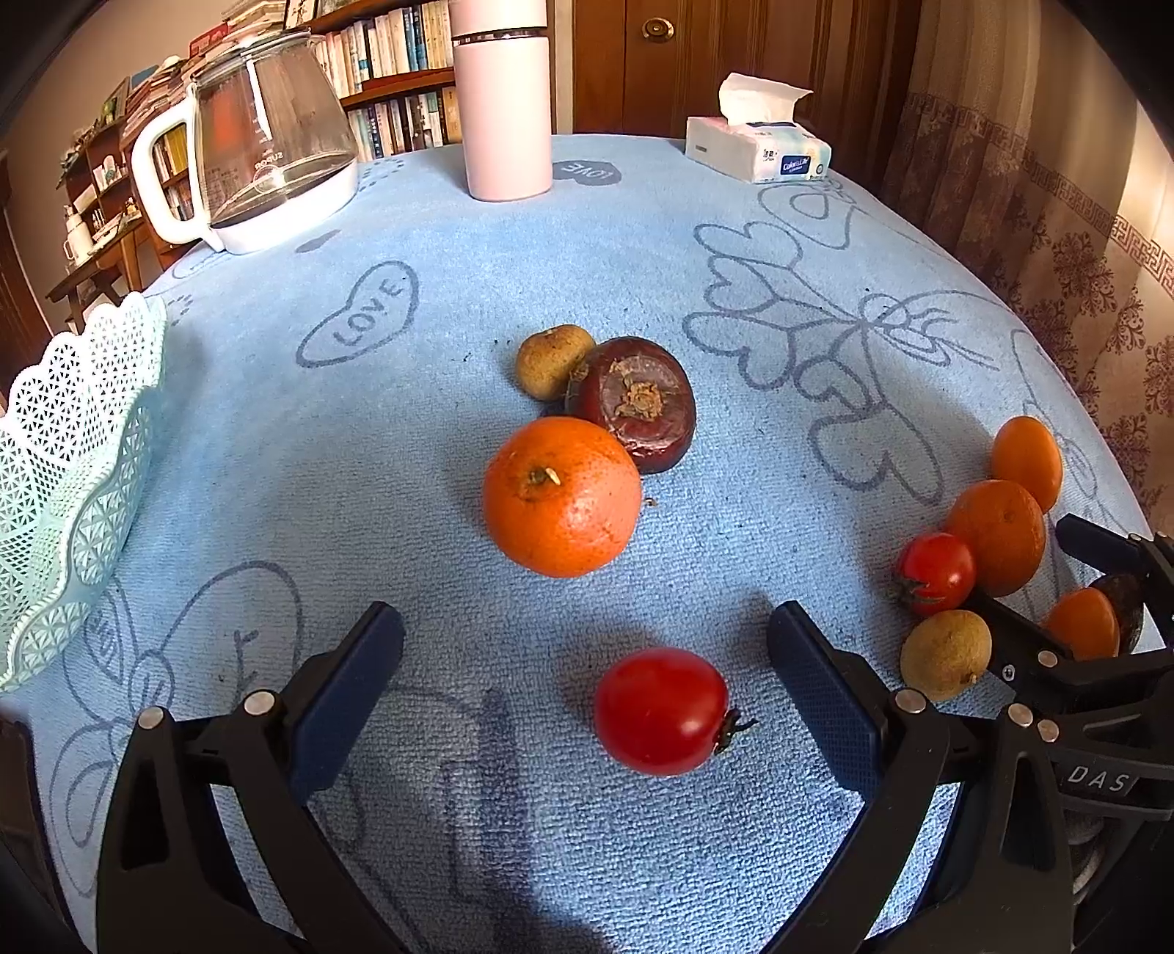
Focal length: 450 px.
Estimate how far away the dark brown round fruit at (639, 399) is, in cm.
12.9
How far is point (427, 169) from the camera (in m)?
0.324
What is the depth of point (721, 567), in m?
0.118
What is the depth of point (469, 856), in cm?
7.2
